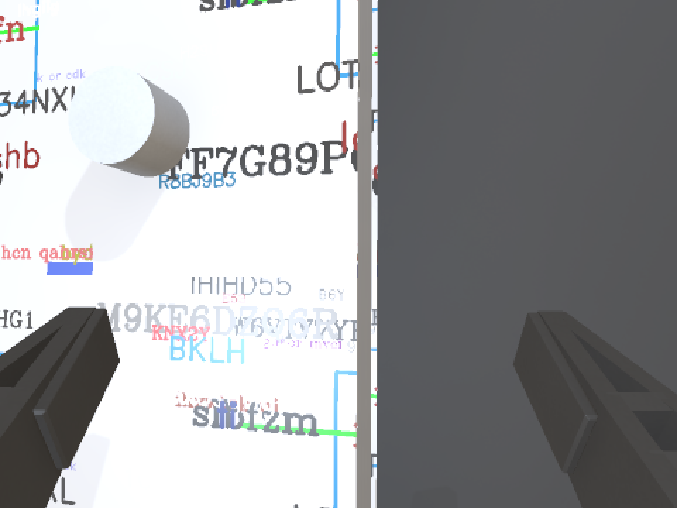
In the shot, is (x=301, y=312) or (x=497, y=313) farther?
(x=497, y=313)

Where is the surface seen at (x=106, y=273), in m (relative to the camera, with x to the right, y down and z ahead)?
(-0.055, 0.005, 0.119)

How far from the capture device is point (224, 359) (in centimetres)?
11.2

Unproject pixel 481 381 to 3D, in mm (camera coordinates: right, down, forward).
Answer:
(38, 34, 135)

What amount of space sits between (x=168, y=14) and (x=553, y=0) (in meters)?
0.098

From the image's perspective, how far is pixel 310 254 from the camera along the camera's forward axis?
0.358 ft

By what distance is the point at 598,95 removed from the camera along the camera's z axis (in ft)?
0.432

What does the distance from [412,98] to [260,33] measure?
4.8 cm

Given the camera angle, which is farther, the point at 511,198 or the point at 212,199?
the point at 511,198

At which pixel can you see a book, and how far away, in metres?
[162,253], 0.116 metres

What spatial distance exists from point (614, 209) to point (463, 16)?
0.065 m

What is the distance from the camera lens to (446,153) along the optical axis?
0.455ft

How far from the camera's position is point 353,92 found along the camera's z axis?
0.356 ft

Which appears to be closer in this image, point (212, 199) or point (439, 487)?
point (212, 199)

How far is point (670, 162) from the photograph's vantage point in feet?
0.420

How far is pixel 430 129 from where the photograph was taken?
14.0 centimetres

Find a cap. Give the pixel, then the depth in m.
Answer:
(127, 123), 0.102 m

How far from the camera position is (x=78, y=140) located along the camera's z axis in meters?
0.104

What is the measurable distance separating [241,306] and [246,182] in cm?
2.8
